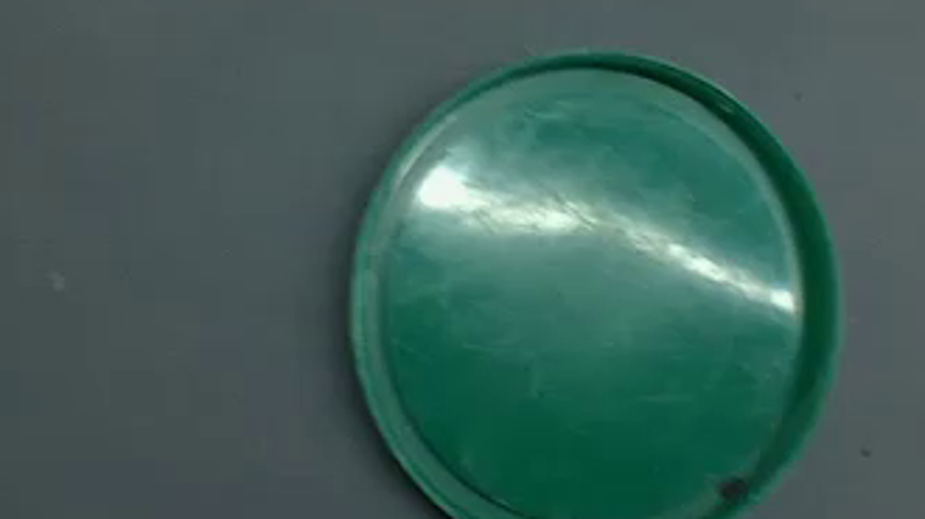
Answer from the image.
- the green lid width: 9 centimetres
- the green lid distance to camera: 30 centimetres
